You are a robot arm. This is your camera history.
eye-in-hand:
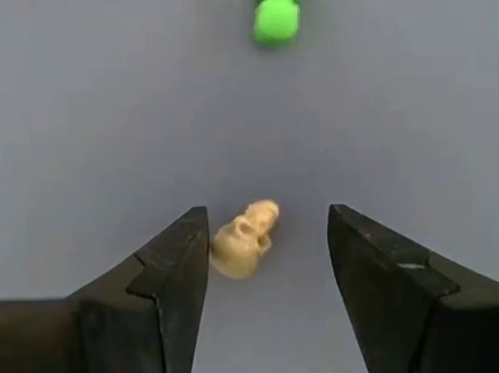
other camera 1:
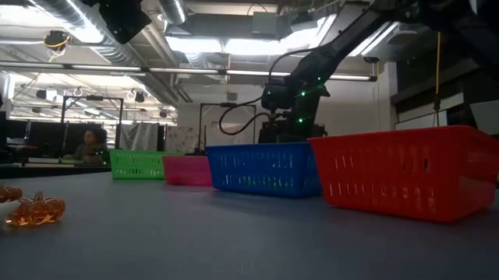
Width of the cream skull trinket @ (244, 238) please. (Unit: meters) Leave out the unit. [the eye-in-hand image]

0.014

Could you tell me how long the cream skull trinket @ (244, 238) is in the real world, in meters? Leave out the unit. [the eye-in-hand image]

0.026

